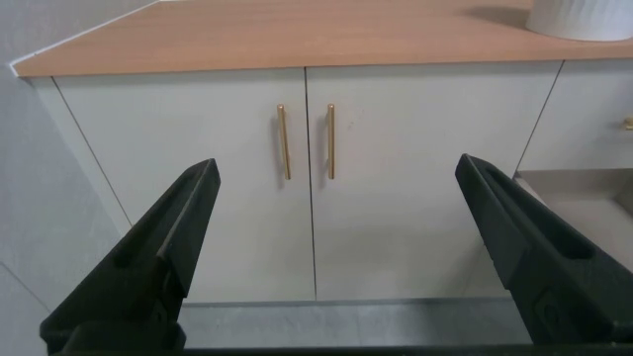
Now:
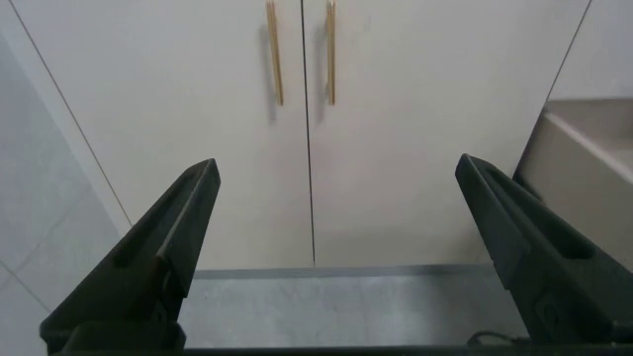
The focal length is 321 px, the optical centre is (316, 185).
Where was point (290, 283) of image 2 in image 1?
[294, 311]
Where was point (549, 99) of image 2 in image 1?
[521, 169]
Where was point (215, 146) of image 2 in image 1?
[229, 206]
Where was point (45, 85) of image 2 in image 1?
[85, 160]
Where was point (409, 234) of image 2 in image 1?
[401, 273]
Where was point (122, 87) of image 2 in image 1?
[150, 162]
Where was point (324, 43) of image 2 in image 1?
[325, 129]
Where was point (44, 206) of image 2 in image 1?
[83, 262]
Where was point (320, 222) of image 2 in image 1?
[322, 264]
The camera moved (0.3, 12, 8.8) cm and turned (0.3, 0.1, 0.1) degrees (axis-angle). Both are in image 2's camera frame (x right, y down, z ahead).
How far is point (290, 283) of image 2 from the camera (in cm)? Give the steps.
Same point in image 1: (294, 311)
Lens distortion: small
Without the rotation = (294, 311) rotated by (-0.3, -0.1, -0.1) degrees = (294, 313)
Shift in y = 313 − 283 = 30 px
Pixels from centre = 313 − 185 = 128 px
Depth = (focal length × move down − pixels from centre × move ahead) / shift = (321 × 12 − 128 × 8.8) / 30 = (3852 − 1126.4) / 30 = 2725.6 / 30 = 90.9 cm
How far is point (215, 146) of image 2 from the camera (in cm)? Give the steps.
Same point in image 1: (229, 206)
Lens distortion: small
Without the rotation = (229, 206) rotated by (-0.3, -0.1, -0.1) degrees = (228, 208)
Shift in y = 208 − 146 = 62 px
Pixels from centre = 208 − 185 = 23 px
Depth = (focal length × move down − pixels from centre × move ahead) / shift = (321 × 12 − 23 × 8.8) / 62 = (3852 − 202.4) / 62 = 3649.6 / 62 = 58.9 cm
